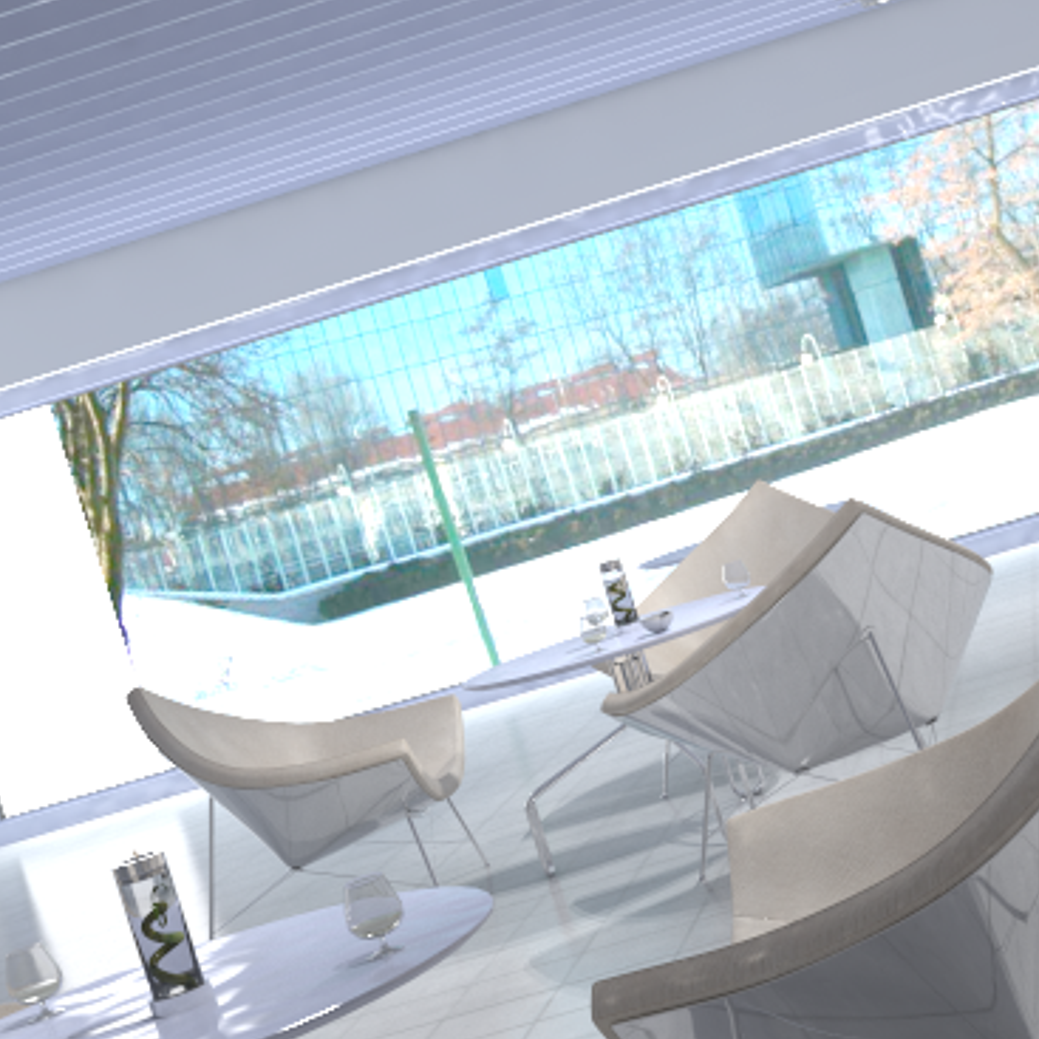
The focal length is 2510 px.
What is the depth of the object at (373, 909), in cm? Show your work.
Opposite edges: (381, 873), (381, 954)
Actual size ~ 9.3 cm
Size in the image = 954 - 873 = 81 px
Depth = focal length * actual size / size in the image = 2510 * 9.3 / 81 = 288.2 cm
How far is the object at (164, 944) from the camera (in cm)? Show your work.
Opposite edges: (128, 858), (172, 1012)
Actual size ~ 19.0 cm
Size in the image = sqrt((172 - 128)**2 + (1012 - 858)**2) = 160 px
Depth = focal length * actual size / size in the image = 2510 * 19.0 / 160 = 298.1 cm
